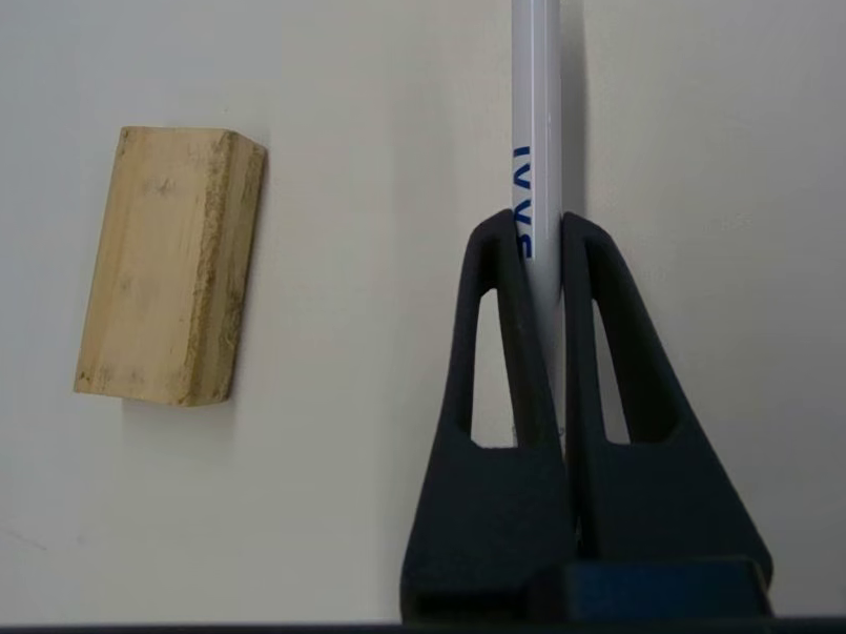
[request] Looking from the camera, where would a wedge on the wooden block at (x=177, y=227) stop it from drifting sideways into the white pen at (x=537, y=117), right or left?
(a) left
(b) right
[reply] (b)
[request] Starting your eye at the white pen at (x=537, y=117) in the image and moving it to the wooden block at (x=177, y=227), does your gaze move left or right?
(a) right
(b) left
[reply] (b)
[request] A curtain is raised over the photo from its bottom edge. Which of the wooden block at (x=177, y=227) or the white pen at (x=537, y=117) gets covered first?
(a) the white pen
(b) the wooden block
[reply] (b)
